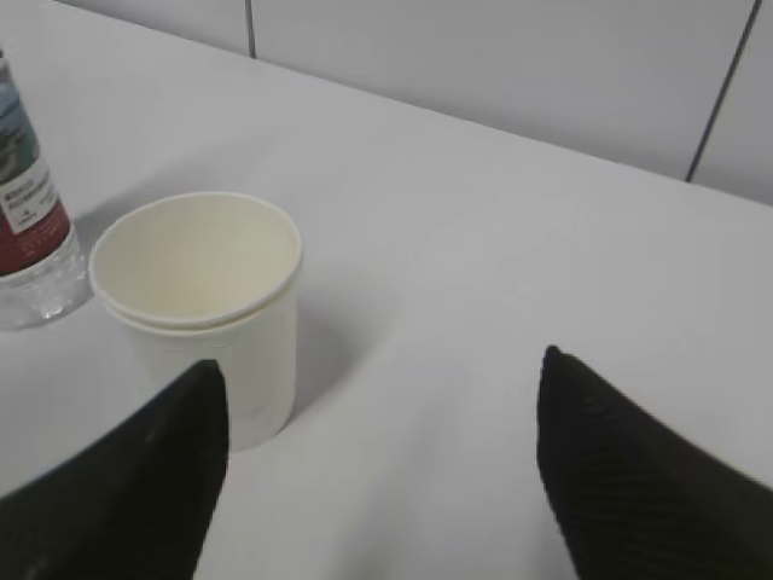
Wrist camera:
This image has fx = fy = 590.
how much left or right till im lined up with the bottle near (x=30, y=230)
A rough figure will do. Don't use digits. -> Sixteen centimetres to the left
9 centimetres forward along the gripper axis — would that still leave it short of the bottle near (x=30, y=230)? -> Yes
